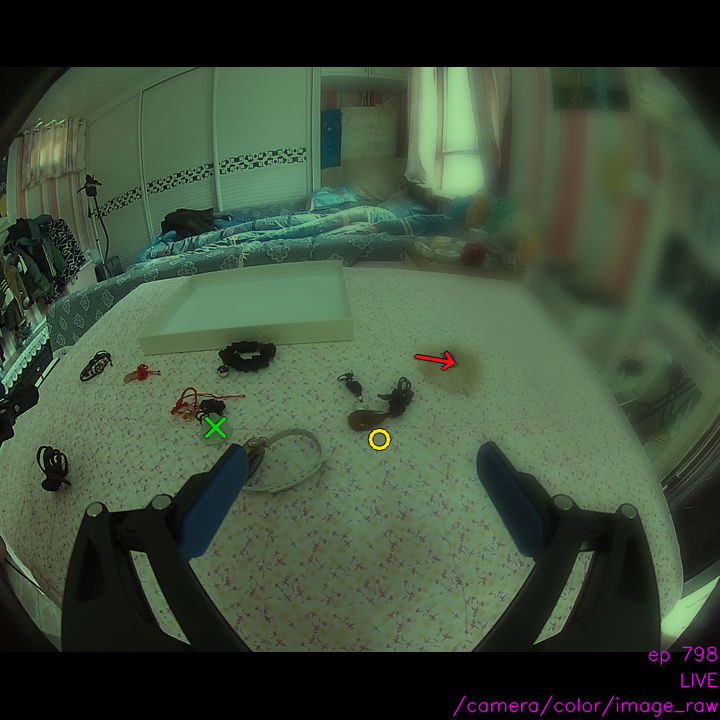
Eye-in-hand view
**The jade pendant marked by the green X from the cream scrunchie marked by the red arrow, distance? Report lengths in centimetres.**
27.1

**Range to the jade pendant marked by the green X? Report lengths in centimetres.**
23.8

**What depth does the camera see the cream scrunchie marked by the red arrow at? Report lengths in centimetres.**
31.8

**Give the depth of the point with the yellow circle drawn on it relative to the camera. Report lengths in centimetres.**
24.8

